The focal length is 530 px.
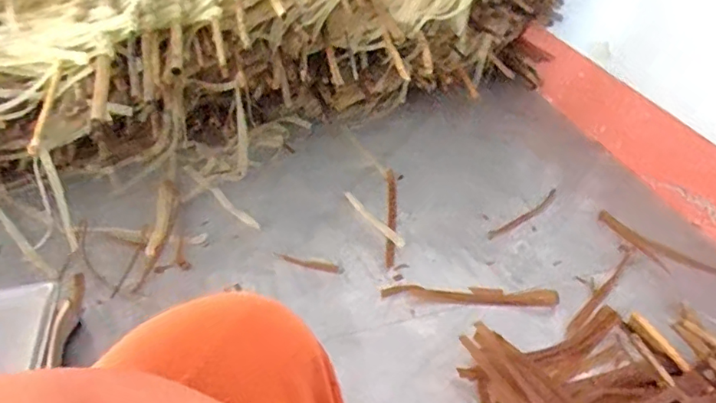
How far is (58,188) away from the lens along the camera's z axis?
1082 millimetres

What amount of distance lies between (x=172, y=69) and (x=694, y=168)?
1143 mm

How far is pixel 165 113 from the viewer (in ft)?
3.971

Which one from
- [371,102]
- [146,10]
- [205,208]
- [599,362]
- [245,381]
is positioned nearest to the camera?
[245,381]

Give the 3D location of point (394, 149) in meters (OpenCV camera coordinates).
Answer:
(0.090, -0.128, 1.303)

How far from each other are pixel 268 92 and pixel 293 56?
0.194m

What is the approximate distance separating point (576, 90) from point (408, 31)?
1.920 feet

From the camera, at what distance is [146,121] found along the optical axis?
1.201m

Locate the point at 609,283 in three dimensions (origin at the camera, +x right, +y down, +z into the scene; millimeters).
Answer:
(482, 158, 1010)

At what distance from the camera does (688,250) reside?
1.089m

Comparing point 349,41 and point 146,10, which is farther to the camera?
point 349,41

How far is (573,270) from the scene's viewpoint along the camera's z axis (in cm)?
104.2

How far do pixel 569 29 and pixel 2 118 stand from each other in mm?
1387

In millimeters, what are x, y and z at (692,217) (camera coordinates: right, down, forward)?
(728, 36, 1149)

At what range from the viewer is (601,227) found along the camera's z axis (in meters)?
1.131

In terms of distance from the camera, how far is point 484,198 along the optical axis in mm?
1180

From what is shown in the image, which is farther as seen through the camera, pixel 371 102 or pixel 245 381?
pixel 371 102

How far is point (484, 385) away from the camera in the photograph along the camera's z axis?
0.822 metres

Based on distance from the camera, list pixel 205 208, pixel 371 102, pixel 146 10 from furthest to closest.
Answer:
pixel 371 102 → pixel 205 208 → pixel 146 10

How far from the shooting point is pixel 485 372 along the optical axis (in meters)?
0.838

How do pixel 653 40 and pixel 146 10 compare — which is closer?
pixel 146 10

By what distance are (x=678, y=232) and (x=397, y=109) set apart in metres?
0.728

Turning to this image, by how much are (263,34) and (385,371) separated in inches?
28.44
